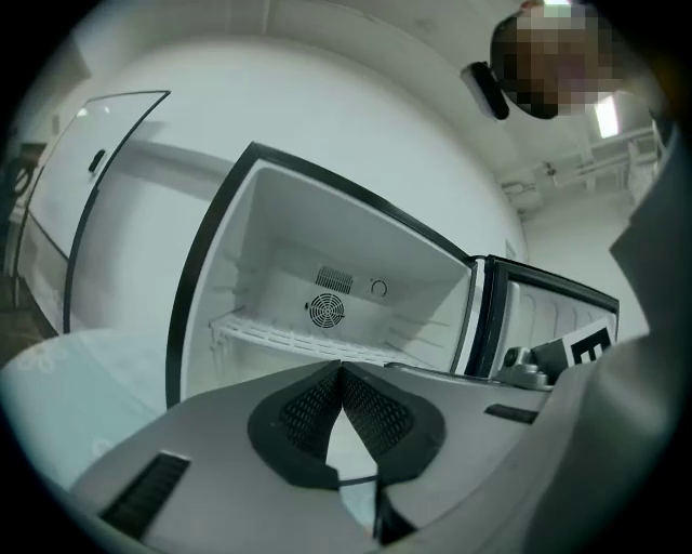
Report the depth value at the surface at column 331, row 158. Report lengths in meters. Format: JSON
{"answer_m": 0.475}

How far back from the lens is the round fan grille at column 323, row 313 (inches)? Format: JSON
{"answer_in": 14.2}

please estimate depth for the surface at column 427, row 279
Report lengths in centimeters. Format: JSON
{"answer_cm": 31.6}

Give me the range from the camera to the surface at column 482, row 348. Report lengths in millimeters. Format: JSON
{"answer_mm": 192}

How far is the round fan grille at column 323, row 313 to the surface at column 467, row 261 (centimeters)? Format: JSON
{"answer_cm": 30.8}

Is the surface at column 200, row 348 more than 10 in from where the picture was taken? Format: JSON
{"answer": false}

